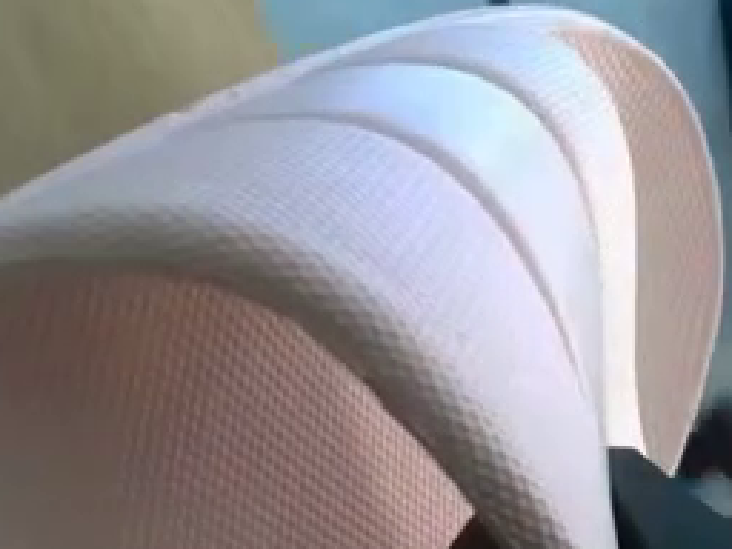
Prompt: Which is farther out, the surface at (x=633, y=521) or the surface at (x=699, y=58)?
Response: surface at (x=699, y=58)

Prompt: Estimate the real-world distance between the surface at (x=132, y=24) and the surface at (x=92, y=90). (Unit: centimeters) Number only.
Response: 3.0

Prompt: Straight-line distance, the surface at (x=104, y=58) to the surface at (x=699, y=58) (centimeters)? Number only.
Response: 226.2

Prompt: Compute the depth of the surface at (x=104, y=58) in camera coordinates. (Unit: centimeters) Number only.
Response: 31.8

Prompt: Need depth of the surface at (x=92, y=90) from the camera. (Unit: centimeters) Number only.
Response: 31.4

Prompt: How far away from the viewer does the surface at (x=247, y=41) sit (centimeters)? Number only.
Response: 35.7

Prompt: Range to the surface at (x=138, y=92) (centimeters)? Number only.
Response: 32.4

